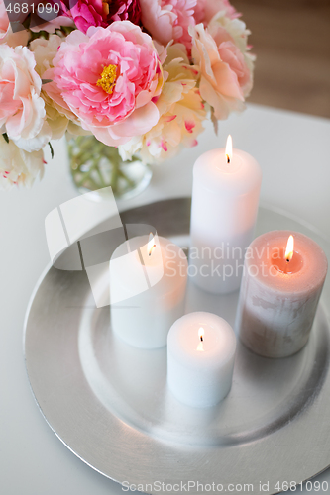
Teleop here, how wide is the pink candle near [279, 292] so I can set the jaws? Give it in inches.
Approx. 2.6 in.

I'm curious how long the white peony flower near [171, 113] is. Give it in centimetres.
Approx. 9.8 cm.

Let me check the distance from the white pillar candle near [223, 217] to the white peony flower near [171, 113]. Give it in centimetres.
Approx. 11.4 cm.

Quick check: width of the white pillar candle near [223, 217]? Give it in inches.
Approx. 2.3 in.

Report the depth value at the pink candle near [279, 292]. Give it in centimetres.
Approx. 64.6 cm.

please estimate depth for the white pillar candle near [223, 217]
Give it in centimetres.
Approx. 70.4 cm.

